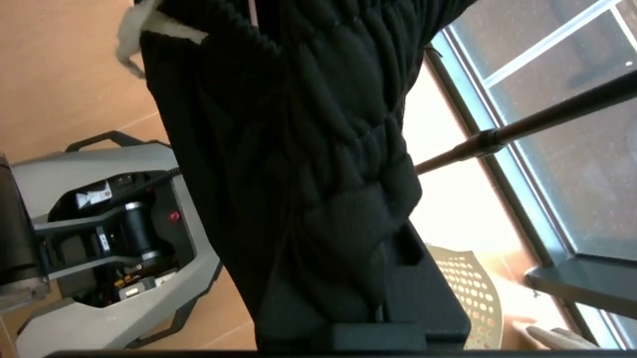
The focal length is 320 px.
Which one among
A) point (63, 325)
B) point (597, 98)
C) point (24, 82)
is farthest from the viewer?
point (24, 82)

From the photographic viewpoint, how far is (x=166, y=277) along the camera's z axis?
0.878 meters

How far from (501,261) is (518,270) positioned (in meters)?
0.078

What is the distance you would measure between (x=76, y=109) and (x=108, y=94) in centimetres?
11.6

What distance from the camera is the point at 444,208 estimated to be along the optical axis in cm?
127.1

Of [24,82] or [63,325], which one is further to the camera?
[24,82]

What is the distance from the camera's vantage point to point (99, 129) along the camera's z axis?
3.581 ft

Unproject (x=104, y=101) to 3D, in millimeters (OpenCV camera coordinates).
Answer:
(-738, -273, 1105)

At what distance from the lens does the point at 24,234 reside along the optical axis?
0.373 meters

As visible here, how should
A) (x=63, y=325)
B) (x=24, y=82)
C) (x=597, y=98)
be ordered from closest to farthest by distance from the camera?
(x=597, y=98), (x=63, y=325), (x=24, y=82)

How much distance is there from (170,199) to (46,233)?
271 mm

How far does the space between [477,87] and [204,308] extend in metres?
1.280

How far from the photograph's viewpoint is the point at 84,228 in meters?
0.769

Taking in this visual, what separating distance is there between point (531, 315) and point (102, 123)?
1.738m

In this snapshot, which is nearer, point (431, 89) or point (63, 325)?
point (63, 325)

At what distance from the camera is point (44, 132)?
1066mm

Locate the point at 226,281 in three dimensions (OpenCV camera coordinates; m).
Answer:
(-0.284, 0.316, 1.006)

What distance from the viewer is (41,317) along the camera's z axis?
0.756 metres

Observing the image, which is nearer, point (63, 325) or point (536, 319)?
point (63, 325)

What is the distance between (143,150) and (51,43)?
0.630 metres

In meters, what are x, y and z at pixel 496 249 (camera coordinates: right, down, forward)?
(0.703, 0.270, 1.269)

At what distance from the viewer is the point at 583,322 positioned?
46.52 inches

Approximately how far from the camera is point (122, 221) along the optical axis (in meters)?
0.874
